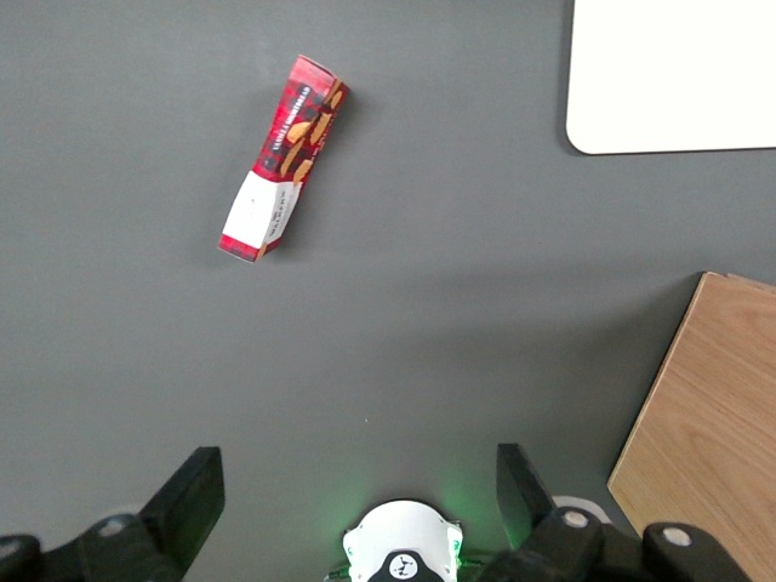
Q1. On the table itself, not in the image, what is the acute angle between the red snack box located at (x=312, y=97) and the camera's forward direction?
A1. 29°

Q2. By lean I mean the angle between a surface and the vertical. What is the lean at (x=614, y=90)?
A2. 89°

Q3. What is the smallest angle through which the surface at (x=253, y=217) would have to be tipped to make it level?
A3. 1°

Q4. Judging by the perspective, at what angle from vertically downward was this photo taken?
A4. 17°

